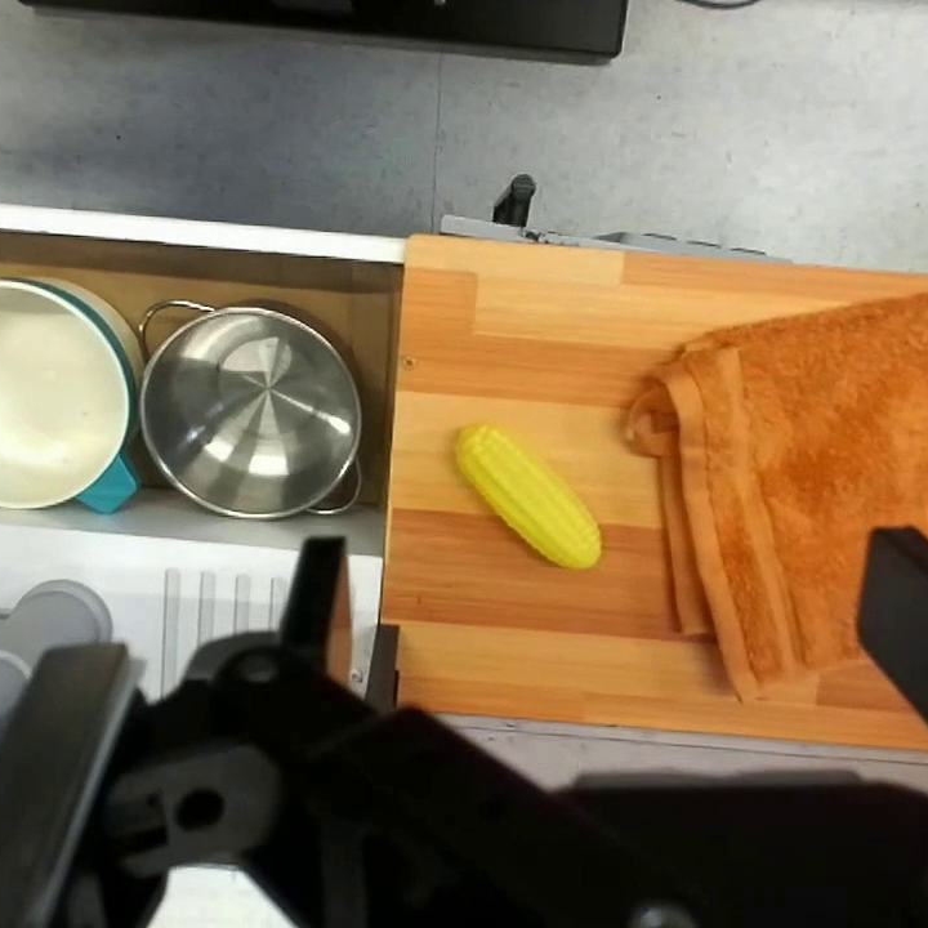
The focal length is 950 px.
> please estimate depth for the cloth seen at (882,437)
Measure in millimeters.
I'd estimate 458 millimeters.
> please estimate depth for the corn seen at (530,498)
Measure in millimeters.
I'd estimate 455 millimeters.
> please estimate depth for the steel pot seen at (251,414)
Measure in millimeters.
I'd estimate 537 millimeters.
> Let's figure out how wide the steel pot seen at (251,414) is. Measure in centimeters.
Best guess: 11.9 centimeters.
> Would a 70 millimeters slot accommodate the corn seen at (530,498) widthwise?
Yes
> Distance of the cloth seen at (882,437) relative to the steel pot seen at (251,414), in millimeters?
Roughly 332 millimeters.
